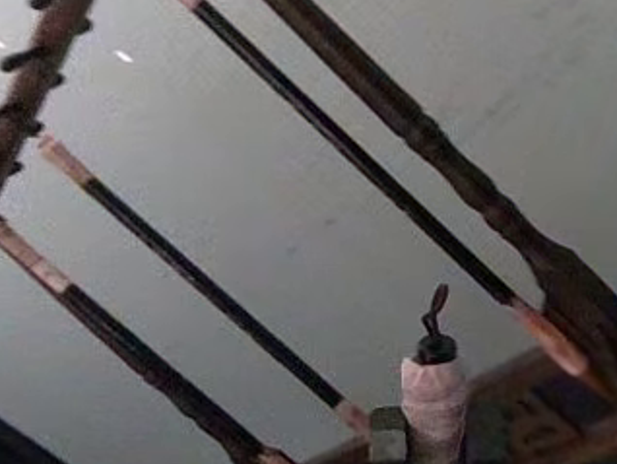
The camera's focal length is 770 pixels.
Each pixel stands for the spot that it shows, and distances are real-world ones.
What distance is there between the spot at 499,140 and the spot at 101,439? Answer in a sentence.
It comes to 70.4 cm.

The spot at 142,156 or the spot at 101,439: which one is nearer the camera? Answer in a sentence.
The spot at 142,156 is nearer.

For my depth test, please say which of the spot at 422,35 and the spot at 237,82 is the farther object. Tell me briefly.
The spot at 237,82, by depth.

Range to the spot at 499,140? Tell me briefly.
44.5 cm.

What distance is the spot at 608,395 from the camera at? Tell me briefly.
Roughly 28.2 cm.

